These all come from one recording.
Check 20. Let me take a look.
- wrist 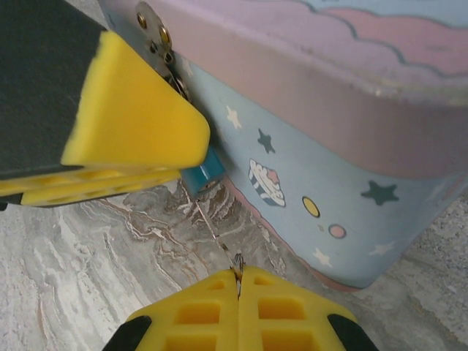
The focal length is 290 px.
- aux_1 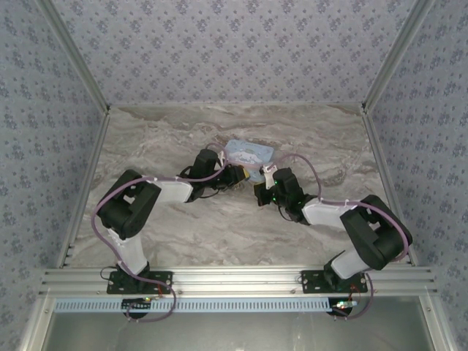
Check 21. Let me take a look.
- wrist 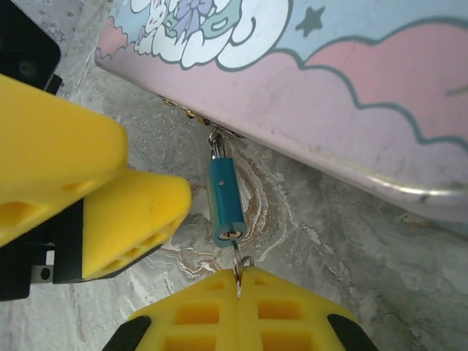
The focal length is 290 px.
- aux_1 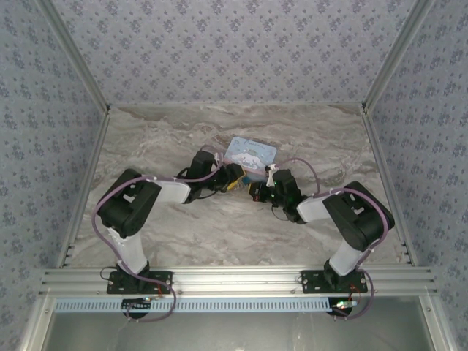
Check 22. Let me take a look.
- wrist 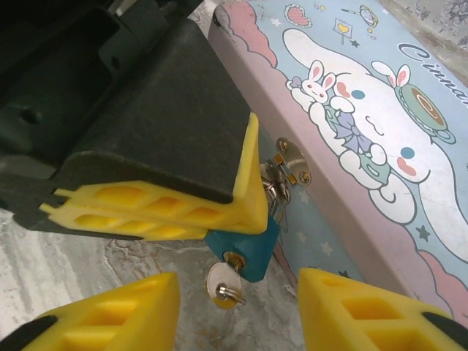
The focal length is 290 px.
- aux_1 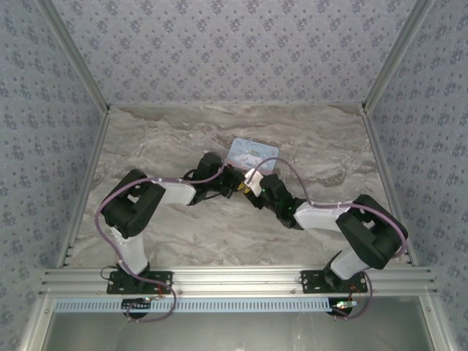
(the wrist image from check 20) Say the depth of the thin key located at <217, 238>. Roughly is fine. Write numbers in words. One hundred fifty-nine millimetres.
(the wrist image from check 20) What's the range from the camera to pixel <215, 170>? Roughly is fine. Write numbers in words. Ninety-three millimetres.
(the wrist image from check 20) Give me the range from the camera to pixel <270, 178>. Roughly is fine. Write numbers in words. Eighty-seven millimetres.
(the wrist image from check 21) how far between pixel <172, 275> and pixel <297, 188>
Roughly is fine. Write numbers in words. Ninety-seven millimetres.
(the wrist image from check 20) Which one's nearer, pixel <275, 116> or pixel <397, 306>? Pixel <275, 116>.
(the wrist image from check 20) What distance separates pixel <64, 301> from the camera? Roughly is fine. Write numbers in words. One hundred seventy-one millimetres.
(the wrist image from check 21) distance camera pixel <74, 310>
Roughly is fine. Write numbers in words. Two hundred fifty-five millimetres.
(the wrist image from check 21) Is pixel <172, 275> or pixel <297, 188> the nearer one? Pixel <297, 188>.
